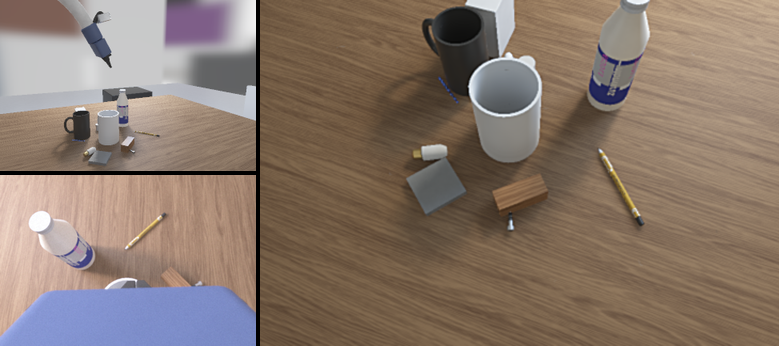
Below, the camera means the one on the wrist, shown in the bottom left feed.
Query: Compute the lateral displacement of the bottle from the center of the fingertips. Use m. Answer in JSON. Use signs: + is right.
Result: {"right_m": -0.109}
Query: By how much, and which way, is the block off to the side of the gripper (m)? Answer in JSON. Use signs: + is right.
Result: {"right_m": 0.073}
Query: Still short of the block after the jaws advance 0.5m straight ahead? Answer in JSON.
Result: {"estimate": false}
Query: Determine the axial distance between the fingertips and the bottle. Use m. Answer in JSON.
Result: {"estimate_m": 0.194}
